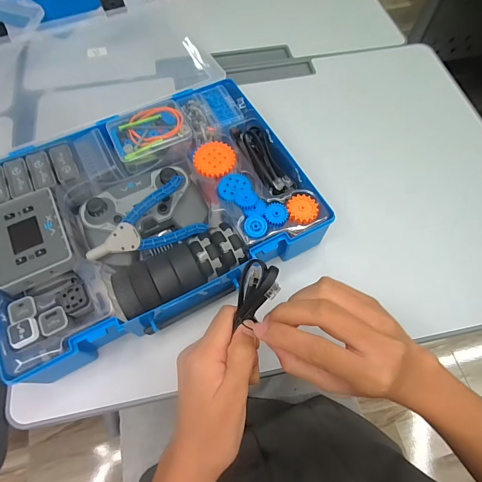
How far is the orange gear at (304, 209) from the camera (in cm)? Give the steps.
Edges: (286, 207), (319, 207)
Real span ≈ 3.7 cm
Apparent span = 319 - 286 = 33 px
Focal length ≈ 320 px
Distance = focal length · real span / apparent span = 320 · 3.7 / 33 = 35.9 cm
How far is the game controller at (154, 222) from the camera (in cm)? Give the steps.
Edges: (85, 255), (198, 191)
Real span ≈ 15.4 cm
Apparent span = √((198 - 85)² + (255 - 191)²) = 130 px
Distance = focal length · real span / apparent span = 320 · 15.4 / 130 = 37.9 cm
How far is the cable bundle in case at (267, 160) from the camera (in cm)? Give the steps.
Edges: (247, 127), (287, 194)
Real span ≈ 9.8 cm
Apparent span = √((287 - 247)² + (194 - 127)²) = 78 px
Distance = focal length · real span / apparent span = 320 · 9.8 / 78 = 40.2 cm
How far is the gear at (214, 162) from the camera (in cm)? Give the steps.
Edges: (192, 160), (236, 160)
Real span ≈ 5.5 cm
Apparent span = 236 - 192 = 44 px
Distance = focal length · real span / apparent span = 320 · 5.5 / 44 = 40.0 cm
